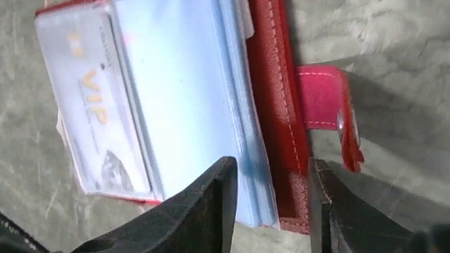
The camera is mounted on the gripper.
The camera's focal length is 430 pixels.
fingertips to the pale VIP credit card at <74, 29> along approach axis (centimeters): 6.8
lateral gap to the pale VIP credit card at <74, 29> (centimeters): 9.0 to the left
